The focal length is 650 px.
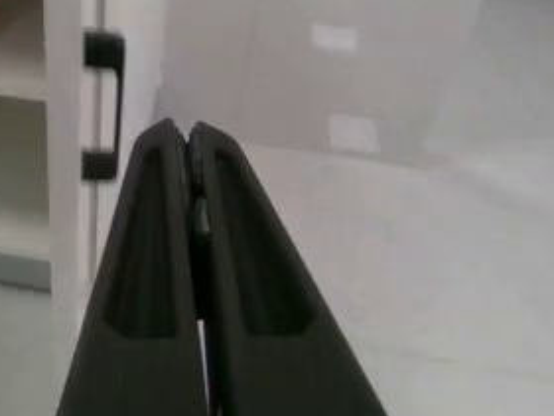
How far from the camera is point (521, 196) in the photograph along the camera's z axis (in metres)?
1.43

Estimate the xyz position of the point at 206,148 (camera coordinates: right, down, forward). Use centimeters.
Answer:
(-1.3, -1.1, 11.7)

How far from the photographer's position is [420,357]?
1095mm

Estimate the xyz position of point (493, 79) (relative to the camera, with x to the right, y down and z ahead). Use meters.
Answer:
(0.529, -0.325, 1.737)

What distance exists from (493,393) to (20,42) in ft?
2.86

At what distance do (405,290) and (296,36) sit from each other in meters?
0.55

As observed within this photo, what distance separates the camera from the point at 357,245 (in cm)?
124.3

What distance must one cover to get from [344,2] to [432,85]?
0.27m

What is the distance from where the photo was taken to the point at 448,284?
1.22 m

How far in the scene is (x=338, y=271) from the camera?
3.902ft

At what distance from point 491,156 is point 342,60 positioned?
0.40 meters

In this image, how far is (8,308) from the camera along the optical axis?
0.97 m

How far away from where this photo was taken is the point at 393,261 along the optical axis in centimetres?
123.2

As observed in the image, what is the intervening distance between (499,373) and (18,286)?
2.528ft

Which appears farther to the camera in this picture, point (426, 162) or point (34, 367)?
point (426, 162)

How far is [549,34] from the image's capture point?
196.8 cm

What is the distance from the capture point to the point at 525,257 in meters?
1.31

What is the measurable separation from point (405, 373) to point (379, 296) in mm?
144

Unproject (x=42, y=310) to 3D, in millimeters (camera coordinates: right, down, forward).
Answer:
(-371, 166, 980)
